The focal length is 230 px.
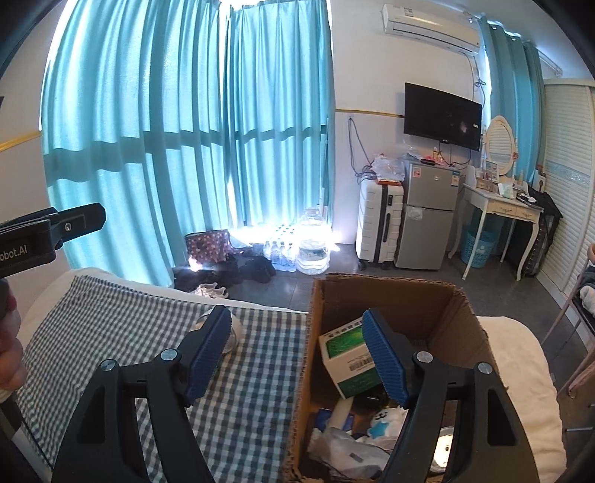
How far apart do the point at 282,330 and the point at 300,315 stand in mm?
46

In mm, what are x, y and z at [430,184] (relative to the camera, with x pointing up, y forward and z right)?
(443, 1320, 895)

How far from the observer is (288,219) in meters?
2.14

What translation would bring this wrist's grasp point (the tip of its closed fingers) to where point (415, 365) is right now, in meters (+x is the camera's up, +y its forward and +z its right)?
(-0.004, -0.064, 0.040)

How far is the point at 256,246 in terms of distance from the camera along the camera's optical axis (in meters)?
1.83

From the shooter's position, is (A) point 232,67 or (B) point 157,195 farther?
(A) point 232,67

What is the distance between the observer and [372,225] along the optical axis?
152.9 centimetres

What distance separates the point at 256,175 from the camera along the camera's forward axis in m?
2.02

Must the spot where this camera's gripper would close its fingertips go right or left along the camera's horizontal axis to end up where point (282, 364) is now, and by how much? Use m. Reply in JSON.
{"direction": "left", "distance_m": 0.027}

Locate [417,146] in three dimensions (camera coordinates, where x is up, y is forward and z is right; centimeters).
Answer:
(83.0, 153.2, 96.2)

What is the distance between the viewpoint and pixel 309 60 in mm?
1442

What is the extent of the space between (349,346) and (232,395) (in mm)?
207

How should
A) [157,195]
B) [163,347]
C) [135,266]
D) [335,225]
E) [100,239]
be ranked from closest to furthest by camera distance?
[163,347] < [100,239] < [135,266] < [157,195] < [335,225]

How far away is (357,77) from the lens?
1395 millimetres

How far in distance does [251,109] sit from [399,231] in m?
1.61

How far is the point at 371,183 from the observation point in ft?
4.69

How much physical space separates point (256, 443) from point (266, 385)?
4.10 inches

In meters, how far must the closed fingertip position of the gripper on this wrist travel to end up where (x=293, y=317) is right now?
0.32

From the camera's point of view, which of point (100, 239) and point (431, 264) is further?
point (431, 264)

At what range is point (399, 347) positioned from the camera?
0.250 ft

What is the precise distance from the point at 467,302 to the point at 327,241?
4.456 feet

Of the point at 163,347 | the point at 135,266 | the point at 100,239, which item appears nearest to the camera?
the point at 163,347

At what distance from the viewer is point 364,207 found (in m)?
1.53

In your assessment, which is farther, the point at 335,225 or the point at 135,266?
the point at 335,225

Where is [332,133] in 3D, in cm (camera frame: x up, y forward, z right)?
(93.0, 166.6, 28.2)

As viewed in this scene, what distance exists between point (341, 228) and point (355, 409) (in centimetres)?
182.8

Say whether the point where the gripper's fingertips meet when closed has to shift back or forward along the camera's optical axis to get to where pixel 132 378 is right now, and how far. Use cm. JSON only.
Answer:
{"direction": "back", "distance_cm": 7.5}
